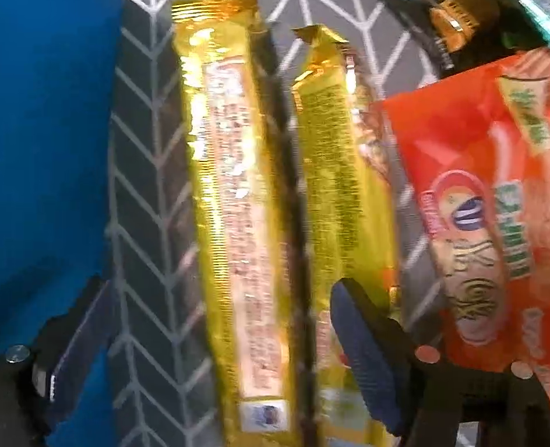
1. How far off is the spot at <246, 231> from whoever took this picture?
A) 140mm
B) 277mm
A)
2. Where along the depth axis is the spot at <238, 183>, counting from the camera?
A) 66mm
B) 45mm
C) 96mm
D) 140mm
D)
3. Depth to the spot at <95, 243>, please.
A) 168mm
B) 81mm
A)
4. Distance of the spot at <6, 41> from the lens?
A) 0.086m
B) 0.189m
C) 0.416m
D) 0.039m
A)
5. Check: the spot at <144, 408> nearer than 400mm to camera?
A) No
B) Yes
B)
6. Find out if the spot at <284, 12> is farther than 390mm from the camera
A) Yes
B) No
B)
